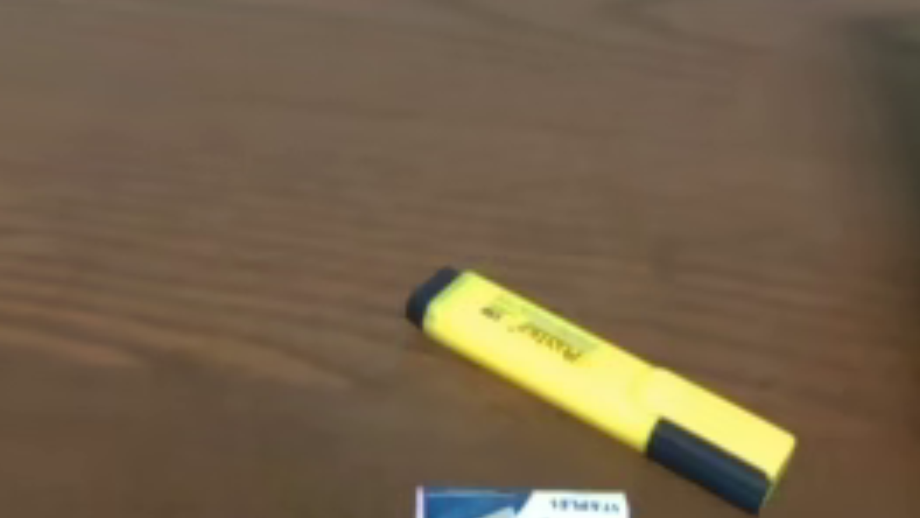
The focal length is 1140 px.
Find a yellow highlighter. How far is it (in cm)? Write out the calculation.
Position in the image: (662, 418)
Edges: (426, 284), (779, 478)
Apparent size = √((779 − 426)² + (478 − 284)²) = 403 px
Real size ≈ 11.3 cm
Depth = focal length × real size / apparent size = 1140 × 11.3 / 403 = 32.0 cm
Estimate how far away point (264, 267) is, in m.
0.372
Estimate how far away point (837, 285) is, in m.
0.373
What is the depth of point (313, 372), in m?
0.335
